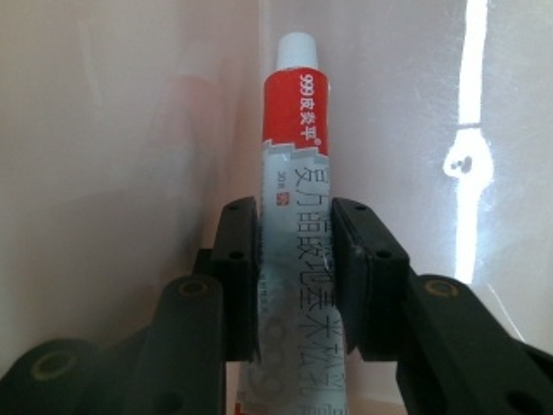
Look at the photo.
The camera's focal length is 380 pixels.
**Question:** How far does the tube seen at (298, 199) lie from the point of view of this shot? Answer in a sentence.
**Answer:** The z-distance from the camera to the tube seen at (298, 199) is 0.100 m.

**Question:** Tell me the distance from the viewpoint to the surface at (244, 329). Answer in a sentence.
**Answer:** The surface at (244, 329) appears at a camera distance of 0.079 m.

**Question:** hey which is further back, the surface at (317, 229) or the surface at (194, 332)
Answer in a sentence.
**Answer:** Between the surface at (317, 229) and the surface at (194, 332), the greater distance from the camera belongs to the surface at (317, 229).

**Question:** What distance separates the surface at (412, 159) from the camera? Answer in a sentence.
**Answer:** The z-distance from the camera to the surface at (412, 159) is 0.141 m.

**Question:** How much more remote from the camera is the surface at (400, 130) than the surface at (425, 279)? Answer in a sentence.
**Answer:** Compared with the surface at (425, 279), the surface at (400, 130) is farther from the lens by 0.061 m.

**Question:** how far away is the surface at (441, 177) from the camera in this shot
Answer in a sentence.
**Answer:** From the look of it, the surface at (441, 177) is 0.140 m from the camera.

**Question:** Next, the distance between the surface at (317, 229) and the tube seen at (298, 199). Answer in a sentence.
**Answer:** The 3D distance between the surface at (317, 229) and the tube seen at (298, 199) comes to 0.009 m.

